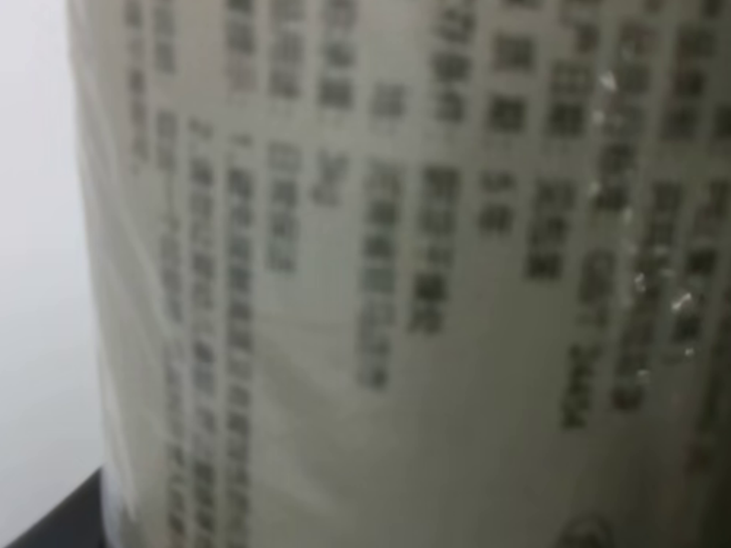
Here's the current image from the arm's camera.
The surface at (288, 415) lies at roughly 71 mm from the camera.
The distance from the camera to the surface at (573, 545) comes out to 70 mm.
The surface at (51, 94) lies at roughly 441 mm from the camera.
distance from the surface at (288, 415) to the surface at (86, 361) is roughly 349 mm
